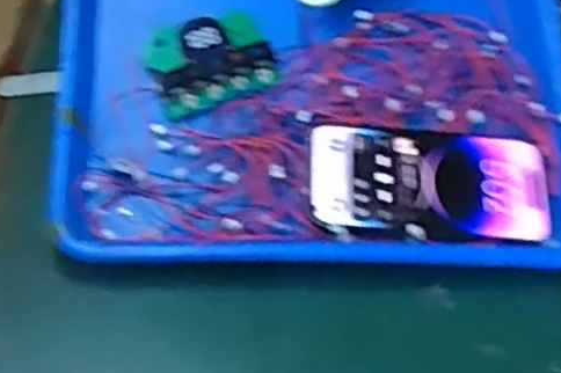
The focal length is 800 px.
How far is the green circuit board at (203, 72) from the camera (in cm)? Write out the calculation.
Endpoints: (154, 82), (265, 39)
Actual span ≈ 8.2 cm
Span in pixels = √((265 − 154)² + (82 − 39)²) = 119 px
Depth = focal length × actual span ÷ span in pixels = 800 × 8.2 ÷ 119 = 55.1 cm
